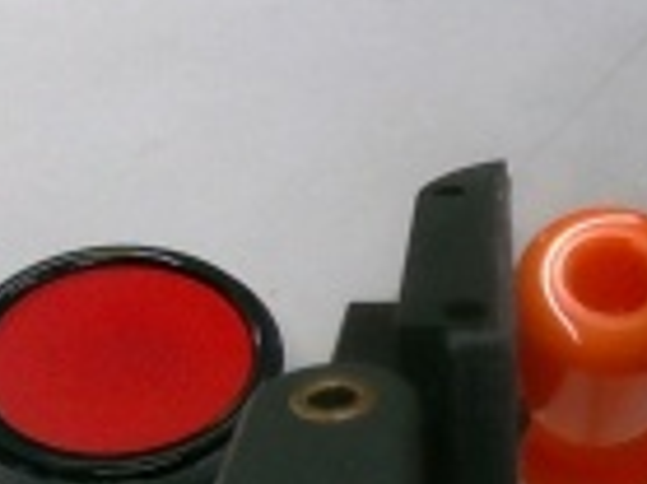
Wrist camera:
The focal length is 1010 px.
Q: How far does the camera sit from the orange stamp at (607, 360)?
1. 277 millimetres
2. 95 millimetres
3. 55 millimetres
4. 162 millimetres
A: 2
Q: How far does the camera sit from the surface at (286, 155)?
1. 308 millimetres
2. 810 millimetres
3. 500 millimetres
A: 1
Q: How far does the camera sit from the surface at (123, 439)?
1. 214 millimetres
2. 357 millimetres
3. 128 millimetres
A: 1
